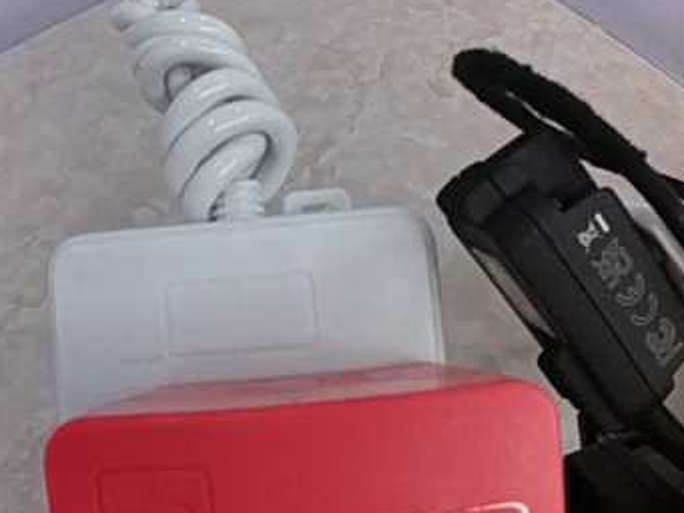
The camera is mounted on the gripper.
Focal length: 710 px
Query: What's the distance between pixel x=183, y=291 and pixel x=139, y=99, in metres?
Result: 0.355 metres
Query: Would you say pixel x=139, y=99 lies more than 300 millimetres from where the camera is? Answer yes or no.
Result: yes
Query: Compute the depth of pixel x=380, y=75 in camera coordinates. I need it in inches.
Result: 18.9 inches
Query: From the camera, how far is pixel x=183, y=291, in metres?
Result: 0.125 metres
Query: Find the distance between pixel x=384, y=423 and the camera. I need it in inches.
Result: 2.8 inches
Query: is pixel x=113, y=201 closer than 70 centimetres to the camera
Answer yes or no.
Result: yes
